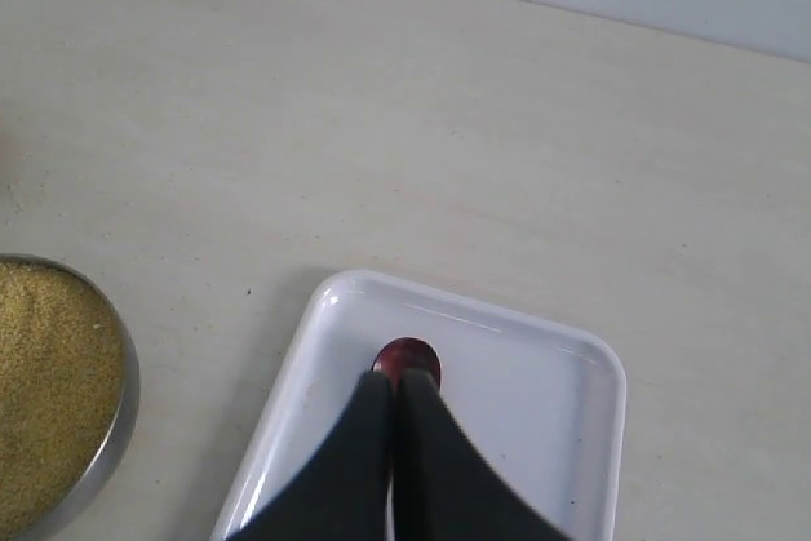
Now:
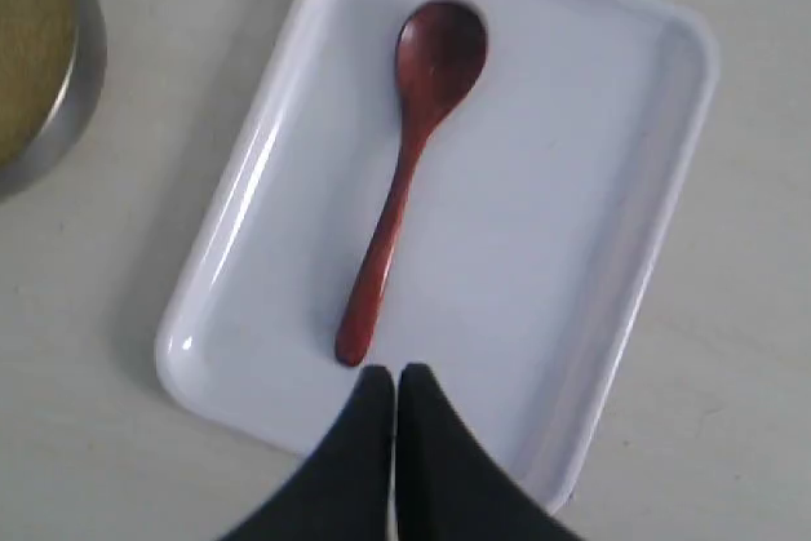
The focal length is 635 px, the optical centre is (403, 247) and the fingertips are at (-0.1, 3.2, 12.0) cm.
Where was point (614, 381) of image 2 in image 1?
out of view
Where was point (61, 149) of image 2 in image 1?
[90, 496]
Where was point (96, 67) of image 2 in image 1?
[131, 417]
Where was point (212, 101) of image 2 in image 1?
[219, 437]
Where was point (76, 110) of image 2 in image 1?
[111, 455]
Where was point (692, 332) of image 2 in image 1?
out of view
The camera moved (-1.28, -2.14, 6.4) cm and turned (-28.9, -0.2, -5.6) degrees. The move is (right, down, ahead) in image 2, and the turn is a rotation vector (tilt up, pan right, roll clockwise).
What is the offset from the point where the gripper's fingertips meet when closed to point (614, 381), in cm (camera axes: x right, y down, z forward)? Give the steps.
Same point in image 1: out of view, so can't triangulate
Depth by eye: about 30.3 cm
Right of the camera = (x - centre x) * depth / focal length = (614 - 403) * 30.3 / 635 = 10.1 cm
Down from the camera = (y - centre y) * depth / focal length = (381 - 247) * 30.3 / 635 = 6.4 cm
From the fingertips = (right, down, depth) - fingertips = (10.1, 6.4, 30.3) - (-0.1, 3.2, 12.0) = (10.2, 3.2, 18.3) cm
If I closed now, would that point be between the fingertips? no
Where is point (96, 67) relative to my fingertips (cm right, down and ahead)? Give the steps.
Same point in image 1: (131, 417)
Lens distortion: small
Corrected for the turn = (131, 417) rotated by (28.9, 0.2, 5.6) degrees = (133, 62)
Parallax in x = 133 - 96 = 37 px
Pixels from centre = 133 - 403 = -270 px
Depth = (focal length * move right - pixels from centre * move ahead) / parallax = (635 * (-1.28) - (-270) * 6.4) / 37 = (-812.8 - (-1728)) / 37 = 915.2 / 37 = 24.7 cm
Right of the camera: about -11.9 cm
Down from the camera: about -6.9 cm
From the fingertips = (right, down, depth) - fingertips = (-11.9, -6.9, 24.7) - (-0.1, 3.2, 12.0) = (-11.8, -10.1, 12.7) cm
If I closed now, would that point be between the fingertips? no
